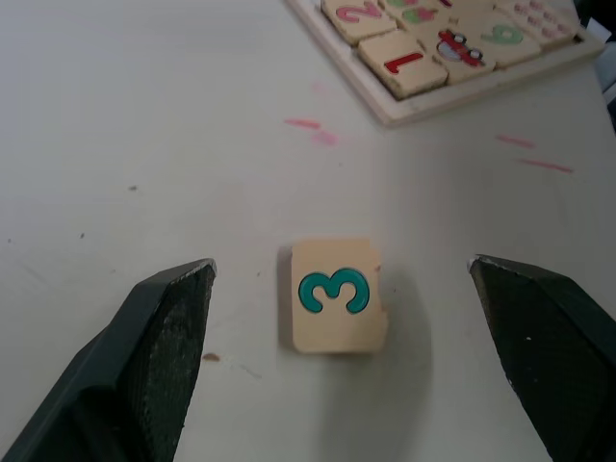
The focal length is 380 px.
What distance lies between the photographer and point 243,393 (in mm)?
101

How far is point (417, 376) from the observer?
0.350 feet

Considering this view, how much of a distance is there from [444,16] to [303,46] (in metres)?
0.07

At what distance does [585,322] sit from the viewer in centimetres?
6.4

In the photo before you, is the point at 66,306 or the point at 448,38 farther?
the point at 448,38

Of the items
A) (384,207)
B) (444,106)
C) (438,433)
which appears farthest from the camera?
(444,106)

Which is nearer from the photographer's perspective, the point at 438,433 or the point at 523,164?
the point at 438,433

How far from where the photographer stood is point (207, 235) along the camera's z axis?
0.12 metres

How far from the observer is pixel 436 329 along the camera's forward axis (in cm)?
11.3

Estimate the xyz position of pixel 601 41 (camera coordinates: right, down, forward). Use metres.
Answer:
(0.148, -0.096, 0.188)

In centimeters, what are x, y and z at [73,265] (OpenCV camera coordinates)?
(-7.2, 1.1, 11.6)

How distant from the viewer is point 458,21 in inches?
7.30

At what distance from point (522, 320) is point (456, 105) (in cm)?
11.4

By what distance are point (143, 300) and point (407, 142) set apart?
0.386 ft

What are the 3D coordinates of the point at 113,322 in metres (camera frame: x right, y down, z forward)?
(-0.034, 0.016, 0.065)

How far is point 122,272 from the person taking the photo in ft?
0.38

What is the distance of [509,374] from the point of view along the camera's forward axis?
0.08m

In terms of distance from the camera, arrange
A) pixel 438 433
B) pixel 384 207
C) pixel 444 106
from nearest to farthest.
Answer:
pixel 438 433 → pixel 384 207 → pixel 444 106

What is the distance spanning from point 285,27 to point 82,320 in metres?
0.15

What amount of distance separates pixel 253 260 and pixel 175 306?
4.6 centimetres

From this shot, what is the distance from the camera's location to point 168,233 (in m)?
0.12

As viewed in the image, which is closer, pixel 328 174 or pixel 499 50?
pixel 328 174

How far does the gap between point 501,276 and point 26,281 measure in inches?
5.18
